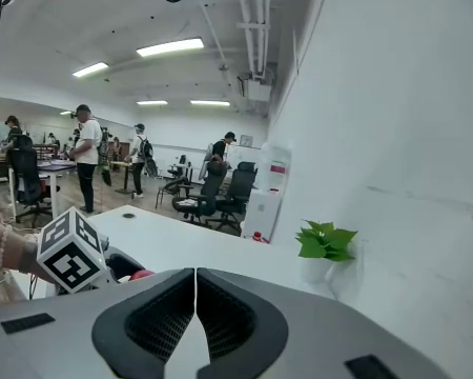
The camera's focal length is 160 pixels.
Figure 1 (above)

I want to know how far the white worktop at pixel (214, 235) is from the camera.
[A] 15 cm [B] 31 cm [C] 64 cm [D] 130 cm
[C]
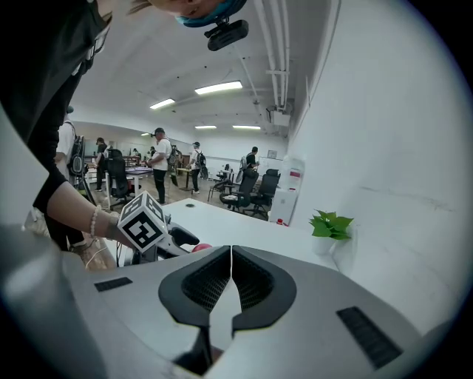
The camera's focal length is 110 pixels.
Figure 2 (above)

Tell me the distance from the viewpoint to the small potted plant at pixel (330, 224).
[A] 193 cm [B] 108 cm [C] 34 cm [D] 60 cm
[C]
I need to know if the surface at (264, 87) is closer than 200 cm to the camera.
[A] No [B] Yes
[A]
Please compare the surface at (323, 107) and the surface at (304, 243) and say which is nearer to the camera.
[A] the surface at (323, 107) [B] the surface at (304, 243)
[B]
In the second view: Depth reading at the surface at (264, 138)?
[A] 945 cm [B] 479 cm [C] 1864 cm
[B]
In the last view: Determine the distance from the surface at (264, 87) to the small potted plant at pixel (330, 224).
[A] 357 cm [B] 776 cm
[A]
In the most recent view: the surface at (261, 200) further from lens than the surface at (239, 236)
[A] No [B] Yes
[B]
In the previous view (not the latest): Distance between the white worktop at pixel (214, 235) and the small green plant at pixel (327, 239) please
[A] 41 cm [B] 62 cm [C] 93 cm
[A]
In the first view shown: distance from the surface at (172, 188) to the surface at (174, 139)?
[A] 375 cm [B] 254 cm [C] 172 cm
[B]
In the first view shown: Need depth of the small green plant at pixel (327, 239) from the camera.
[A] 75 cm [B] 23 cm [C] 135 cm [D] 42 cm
[D]
